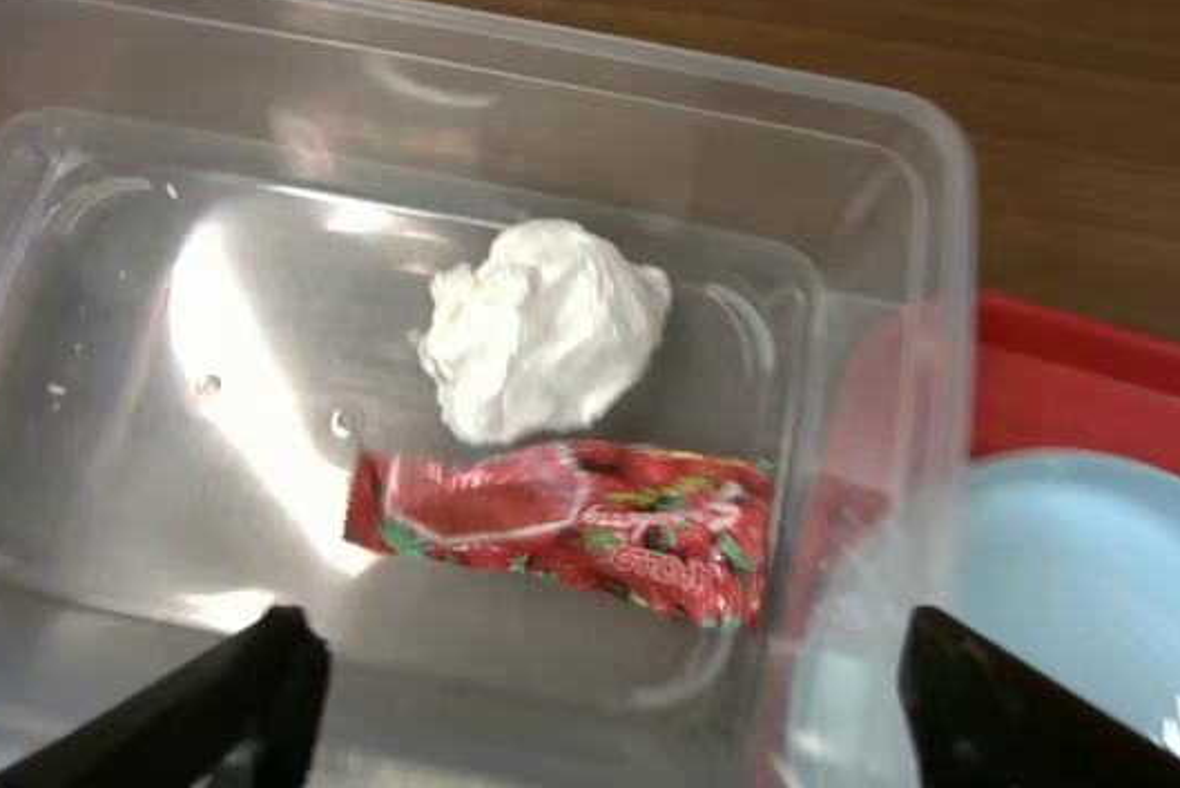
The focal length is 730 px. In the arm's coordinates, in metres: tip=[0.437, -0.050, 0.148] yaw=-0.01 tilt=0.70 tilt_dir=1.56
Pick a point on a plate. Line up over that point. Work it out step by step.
Plate: pixel (1127, 583)
Where the gripper would land: (611, 601)
Gap right in the image ≈ 0.176 m
Gap up in the image ≈ 0.007 m
Image right, in the arm's axes = (cos(yaw), sin(yaw)) = (cos(-0.01), sin(-0.01)) = (1.000, -0.010)
Image up, in the arm's axes = (-sin(yaw), cos(yaw)) = (0.010, 1.000)
Move = gap right * image right + gap up * image up = 0.176 * (1.000, -0.010) + 0.007 * (0.010, 1.000) = (0.176, 0.005) m
Goal = tip + move = (0.437, -0.050) + (0.176, 0.005) = (0.613, -0.045) m
Distance to move = sqrt(0.176^2 + 0.005^2) = 0.176 m
Lined up before moving (within 0.02 m)? 0.176 >= 0.02, so no
